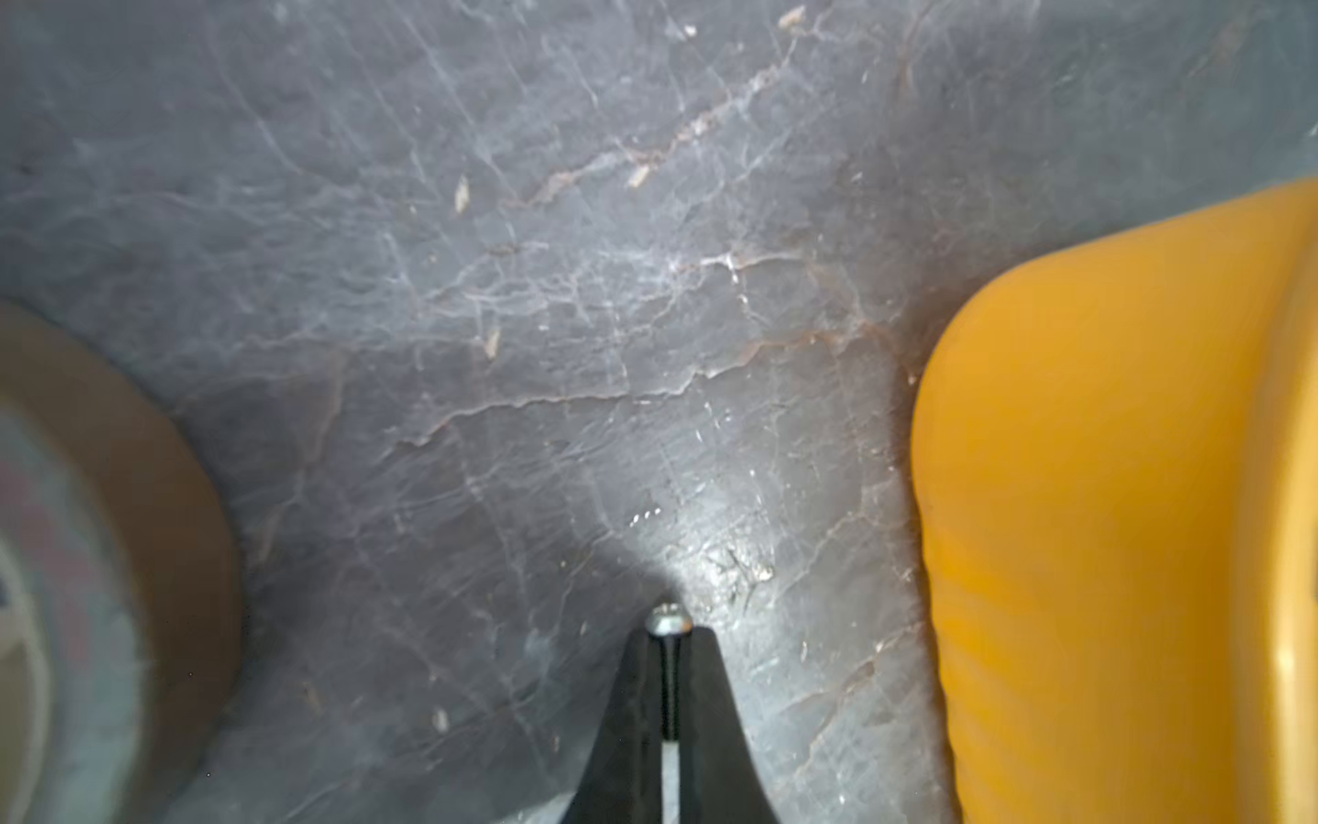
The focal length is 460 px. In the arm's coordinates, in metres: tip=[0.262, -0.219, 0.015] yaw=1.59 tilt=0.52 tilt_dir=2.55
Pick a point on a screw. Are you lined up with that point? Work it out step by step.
Screw: at (668, 621)
Going straight down, the gripper lands at: (663, 662)
Gap right in the image ≈ 0.001 m
Gap up in the image ≈ 0.008 m
Image right, in the arm's axes = (cos(yaw), sin(yaw)) = (cos(1.59), sin(1.59)) = (-0.019, 1.000)
Image up, in the arm's axes = (-sin(yaw), cos(yaw)) = (-1.000, -0.019)
Move = gap right × image right + gap up × image up = 0.001 × (-0.019, 1.000) + 0.008 × (-1.000, -0.019) = (-0.008, 0.001) m
Goal = tip + move = (0.262, -0.219) + (-0.008, 0.001) = (0.254, -0.218) m
Distance to move = √((-0.008)² + 0.001²) = 0.008 m
Lined up (within 0.02 m)? 0.008 < 0.02, so yes
